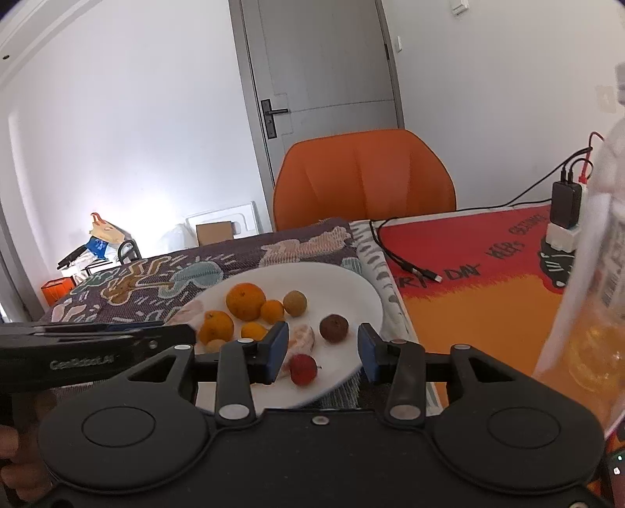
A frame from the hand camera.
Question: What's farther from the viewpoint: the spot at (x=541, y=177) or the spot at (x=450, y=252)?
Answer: The spot at (x=541, y=177) sits farther back.

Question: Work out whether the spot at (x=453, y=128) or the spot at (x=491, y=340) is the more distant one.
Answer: I think the spot at (x=453, y=128).

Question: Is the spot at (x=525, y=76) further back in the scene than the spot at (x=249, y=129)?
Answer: No.

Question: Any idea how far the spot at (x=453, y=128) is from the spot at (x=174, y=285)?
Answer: I'd say 114 cm.

